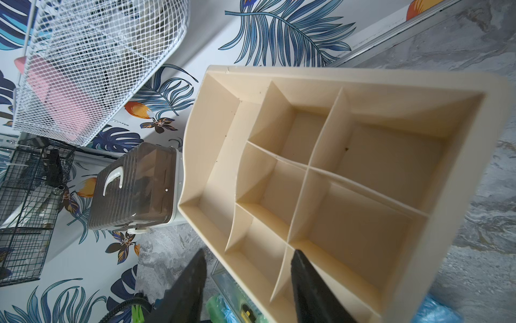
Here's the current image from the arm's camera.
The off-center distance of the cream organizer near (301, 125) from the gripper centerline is 5 centimeters right.
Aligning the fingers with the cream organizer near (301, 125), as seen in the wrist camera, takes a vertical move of 4 centimeters up.
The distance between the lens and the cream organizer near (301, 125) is 17 centimeters.
